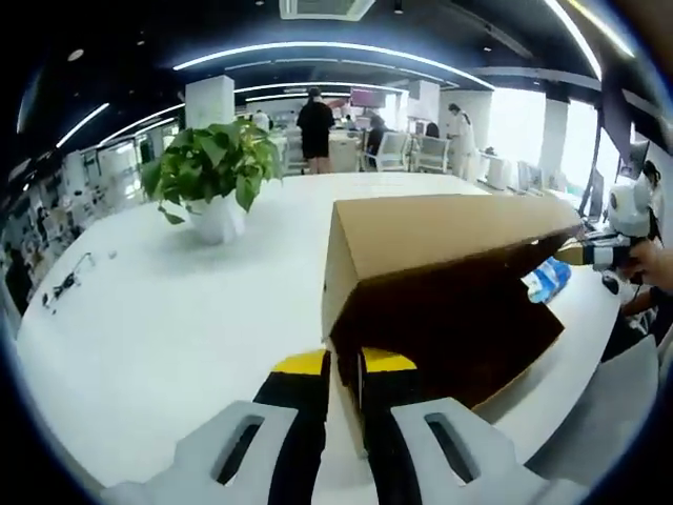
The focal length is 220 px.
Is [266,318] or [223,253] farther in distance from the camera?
[223,253]

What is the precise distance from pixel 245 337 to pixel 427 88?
6692 millimetres

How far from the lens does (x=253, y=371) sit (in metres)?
0.240

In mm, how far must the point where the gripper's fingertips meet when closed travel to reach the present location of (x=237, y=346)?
226

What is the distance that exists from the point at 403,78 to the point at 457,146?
3462 millimetres

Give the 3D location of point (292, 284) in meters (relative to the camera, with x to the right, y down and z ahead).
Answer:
(-0.093, 0.060, 0.388)

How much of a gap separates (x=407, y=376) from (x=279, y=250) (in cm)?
43.8

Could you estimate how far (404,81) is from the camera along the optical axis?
4.790 m

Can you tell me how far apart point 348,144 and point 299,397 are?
3162 millimetres

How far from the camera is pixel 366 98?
2719mm

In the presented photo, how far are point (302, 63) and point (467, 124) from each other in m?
3.946

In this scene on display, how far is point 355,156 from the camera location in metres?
2.945

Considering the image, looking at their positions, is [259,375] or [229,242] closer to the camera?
[259,375]

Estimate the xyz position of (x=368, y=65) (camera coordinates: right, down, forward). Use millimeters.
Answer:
(574, -4491, 3997)

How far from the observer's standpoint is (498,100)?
3.418m

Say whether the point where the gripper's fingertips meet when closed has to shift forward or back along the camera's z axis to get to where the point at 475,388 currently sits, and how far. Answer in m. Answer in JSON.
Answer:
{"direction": "forward", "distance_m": 0.072}

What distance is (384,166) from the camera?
2621 mm

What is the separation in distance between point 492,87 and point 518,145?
1.698 meters

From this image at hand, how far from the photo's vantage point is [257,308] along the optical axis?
0.334m

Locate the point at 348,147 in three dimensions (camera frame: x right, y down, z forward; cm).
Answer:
(5.1, -142.7, 285.8)

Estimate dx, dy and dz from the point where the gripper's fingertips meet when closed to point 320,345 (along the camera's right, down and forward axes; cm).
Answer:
(-3.1, 7.9, 16.0)

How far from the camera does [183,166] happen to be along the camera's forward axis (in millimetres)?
334

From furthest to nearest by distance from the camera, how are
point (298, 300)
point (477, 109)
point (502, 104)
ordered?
point (477, 109)
point (502, 104)
point (298, 300)

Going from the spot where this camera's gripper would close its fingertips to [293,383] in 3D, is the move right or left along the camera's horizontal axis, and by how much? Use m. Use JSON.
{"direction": "left", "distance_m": 0.017}

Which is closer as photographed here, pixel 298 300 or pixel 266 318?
pixel 266 318

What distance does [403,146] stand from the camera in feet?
8.439

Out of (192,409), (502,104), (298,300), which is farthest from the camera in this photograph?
(502,104)
